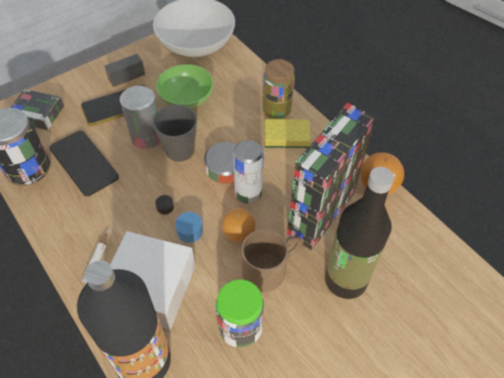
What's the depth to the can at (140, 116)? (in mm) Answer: around 1008 millimetres
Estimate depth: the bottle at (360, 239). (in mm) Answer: around 749 millimetres
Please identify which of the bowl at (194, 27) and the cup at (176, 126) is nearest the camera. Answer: the cup
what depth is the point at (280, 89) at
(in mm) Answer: around 1066 millimetres
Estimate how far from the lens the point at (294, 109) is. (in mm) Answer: around 1160 millimetres
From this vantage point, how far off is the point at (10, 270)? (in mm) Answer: around 1654 millimetres
